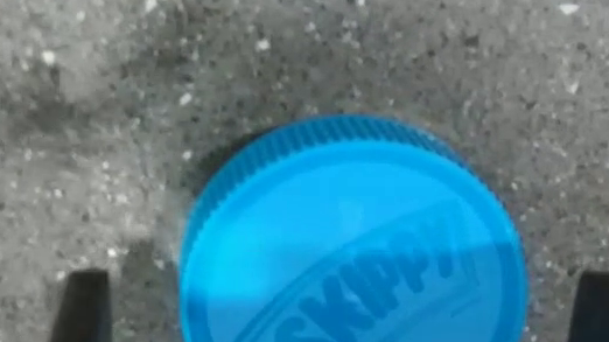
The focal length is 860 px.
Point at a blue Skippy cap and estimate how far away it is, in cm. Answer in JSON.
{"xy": [354, 277], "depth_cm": 16.9}
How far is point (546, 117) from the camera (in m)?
0.182
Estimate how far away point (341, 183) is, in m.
0.165
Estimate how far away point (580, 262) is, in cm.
19.3
